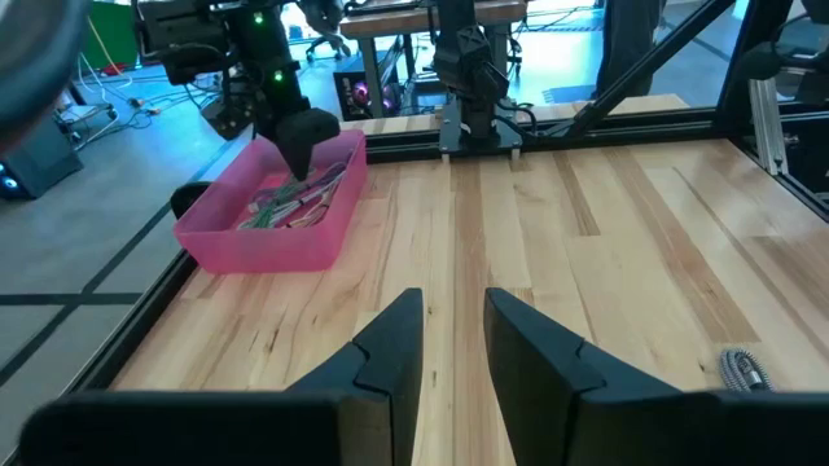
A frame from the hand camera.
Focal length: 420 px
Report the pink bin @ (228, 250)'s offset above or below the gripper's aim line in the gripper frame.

12.3 centimeters down.

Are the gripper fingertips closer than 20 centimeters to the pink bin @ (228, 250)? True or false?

False.

